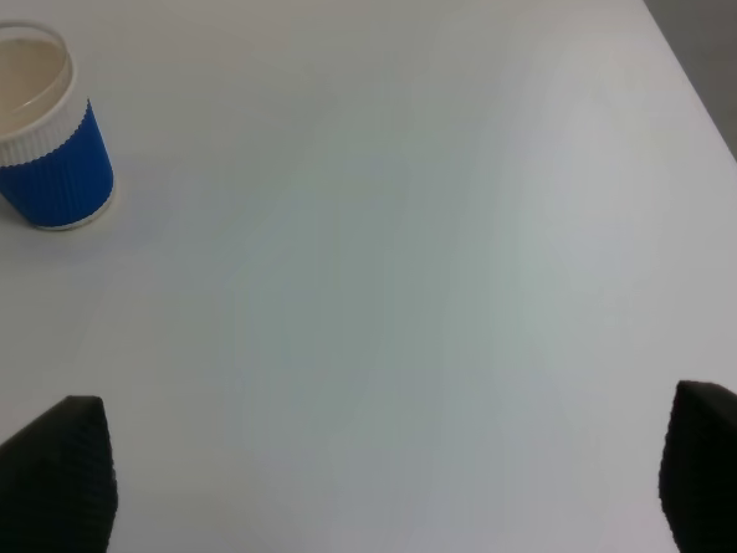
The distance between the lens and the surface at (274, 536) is 337 millimeters.
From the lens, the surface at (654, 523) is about 334 millimeters away.
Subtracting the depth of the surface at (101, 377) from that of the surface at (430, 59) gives 141 millimeters.
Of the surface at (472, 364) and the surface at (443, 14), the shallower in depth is the surface at (472, 364).
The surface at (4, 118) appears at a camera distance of 368 millimeters.
